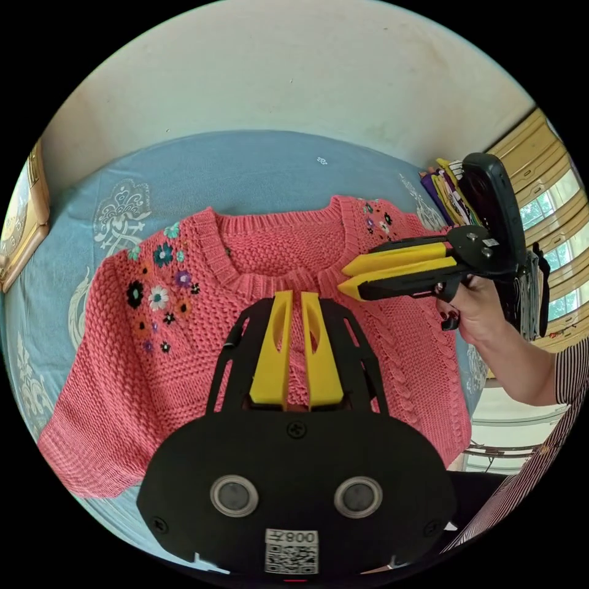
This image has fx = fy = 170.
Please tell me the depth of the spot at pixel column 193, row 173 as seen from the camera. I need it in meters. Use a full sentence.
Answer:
Measured from the camera, the spot at pixel column 193, row 173 is 0.196 meters away.
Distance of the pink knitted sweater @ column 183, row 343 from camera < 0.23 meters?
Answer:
yep
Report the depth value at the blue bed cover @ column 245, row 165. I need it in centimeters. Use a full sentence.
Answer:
The blue bed cover @ column 245, row 165 sits 23.0 centimeters from the camera.
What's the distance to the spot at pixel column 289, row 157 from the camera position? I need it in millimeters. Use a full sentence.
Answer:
From where the picture was taken, the spot at pixel column 289, row 157 is about 267 millimeters away.
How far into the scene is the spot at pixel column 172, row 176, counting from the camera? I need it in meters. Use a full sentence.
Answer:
Looking through the camera, the spot at pixel column 172, row 176 is about 0.183 meters away.
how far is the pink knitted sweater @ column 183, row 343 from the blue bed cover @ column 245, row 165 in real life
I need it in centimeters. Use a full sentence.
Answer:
From the blue bed cover @ column 245, row 165 to the pink knitted sweater @ column 183, row 343 it is 27.9 centimeters.
